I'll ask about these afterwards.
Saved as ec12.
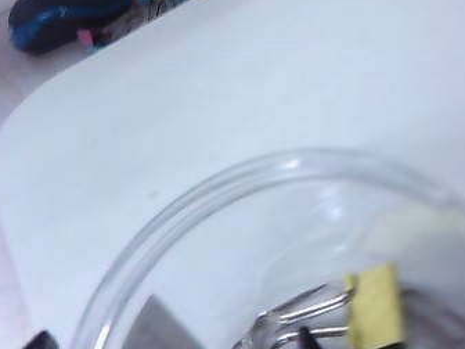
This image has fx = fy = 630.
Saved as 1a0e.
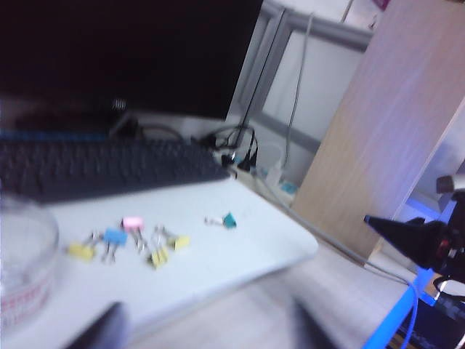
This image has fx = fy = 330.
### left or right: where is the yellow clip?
left

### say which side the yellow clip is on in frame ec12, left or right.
right

